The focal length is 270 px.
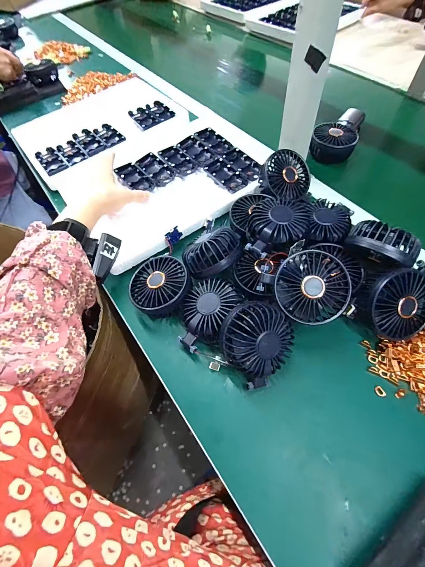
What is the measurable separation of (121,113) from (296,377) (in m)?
0.710

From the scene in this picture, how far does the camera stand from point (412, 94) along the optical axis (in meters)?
0.676

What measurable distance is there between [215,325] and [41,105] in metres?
0.885

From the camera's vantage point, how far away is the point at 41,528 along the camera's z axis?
0.552ft

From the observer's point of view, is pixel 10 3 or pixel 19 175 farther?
pixel 10 3

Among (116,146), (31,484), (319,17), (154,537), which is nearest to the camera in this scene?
(31,484)

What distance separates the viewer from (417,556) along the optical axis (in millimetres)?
237

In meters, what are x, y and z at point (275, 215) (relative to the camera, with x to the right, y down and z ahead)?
(0.087, -0.093, 0.367)

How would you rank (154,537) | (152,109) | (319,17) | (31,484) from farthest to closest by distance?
(152,109)
(319,17)
(154,537)
(31,484)

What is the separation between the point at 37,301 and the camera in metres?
0.276

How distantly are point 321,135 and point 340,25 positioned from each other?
81.0 centimetres

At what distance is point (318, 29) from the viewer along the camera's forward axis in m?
0.355

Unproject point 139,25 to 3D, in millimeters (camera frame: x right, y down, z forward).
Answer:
(-411, -1453, 1505)

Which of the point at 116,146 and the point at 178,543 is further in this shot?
the point at 116,146

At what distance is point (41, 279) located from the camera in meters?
0.294

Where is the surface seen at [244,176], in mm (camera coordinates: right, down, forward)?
(60, -203, 503)

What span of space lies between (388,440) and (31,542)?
343mm

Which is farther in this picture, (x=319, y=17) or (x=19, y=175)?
(x=19, y=175)

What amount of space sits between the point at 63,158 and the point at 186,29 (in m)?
1.421

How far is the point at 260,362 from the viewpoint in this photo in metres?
0.306

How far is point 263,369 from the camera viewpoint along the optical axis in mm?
307

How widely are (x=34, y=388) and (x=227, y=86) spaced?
169.1cm

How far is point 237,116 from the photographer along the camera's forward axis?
1.512 m
